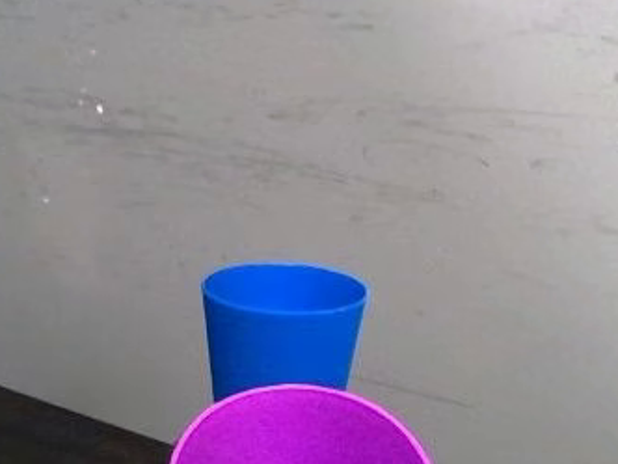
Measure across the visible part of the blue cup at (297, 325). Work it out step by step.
Physical span ≈ 5.9 cm
Edge pixels: (205, 334), (362, 320)
Span in pixels = sqrt((362 - 205)^2 + (334 - 320)^2) = 158 px
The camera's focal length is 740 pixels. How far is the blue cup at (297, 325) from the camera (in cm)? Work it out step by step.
Distance = focal length * physical span / span in pixels = 740 * 5.9 / 158 = 27.6 cm
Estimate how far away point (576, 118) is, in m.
0.571
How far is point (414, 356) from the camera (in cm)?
69.7
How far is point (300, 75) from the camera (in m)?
0.679
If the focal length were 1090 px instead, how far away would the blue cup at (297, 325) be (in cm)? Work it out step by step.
Distance = focal length * physical span / span in pixels = 1090 * 5.9 / 158 = 40.7 cm
